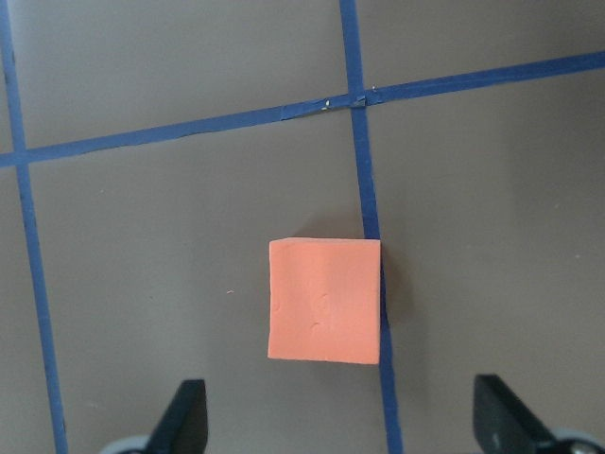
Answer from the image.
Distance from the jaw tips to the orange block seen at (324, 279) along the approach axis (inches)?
Roughly 2.6 in.
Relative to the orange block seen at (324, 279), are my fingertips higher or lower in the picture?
Lower.
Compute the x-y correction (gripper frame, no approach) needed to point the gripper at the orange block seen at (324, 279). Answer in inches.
0.1 in left; 1.0 in up.
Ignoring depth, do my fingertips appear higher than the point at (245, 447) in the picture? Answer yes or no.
Yes.
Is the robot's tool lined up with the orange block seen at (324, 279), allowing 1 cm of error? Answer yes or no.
No.
